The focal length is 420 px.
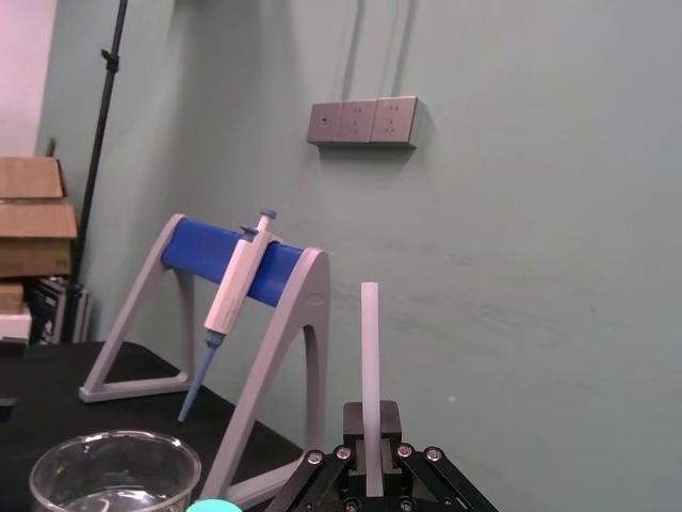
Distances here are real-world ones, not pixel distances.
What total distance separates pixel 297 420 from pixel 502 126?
0.72 metres

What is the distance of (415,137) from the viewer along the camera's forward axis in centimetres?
79.8

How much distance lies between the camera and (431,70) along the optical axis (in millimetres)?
794

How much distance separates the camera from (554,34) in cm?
66.3

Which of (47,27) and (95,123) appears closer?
(95,123)

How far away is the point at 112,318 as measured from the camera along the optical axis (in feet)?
4.99

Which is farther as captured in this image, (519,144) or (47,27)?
(47,27)

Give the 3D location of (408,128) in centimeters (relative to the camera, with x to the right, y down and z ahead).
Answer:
(11.7, -24.7, 77.0)

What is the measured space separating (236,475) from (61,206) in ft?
5.13

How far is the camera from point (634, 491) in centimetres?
55.6

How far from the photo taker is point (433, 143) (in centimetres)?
78.1

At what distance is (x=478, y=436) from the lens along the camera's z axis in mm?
686

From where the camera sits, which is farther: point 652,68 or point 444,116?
point 444,116

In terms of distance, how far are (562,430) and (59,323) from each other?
62.94 inches

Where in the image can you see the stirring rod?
[370, 352]

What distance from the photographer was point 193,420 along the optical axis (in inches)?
22.82

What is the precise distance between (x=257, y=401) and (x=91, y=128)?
73.20 inches

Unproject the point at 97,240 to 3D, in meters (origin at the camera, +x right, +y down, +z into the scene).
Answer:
(-0.982, -0.088, 1.651)
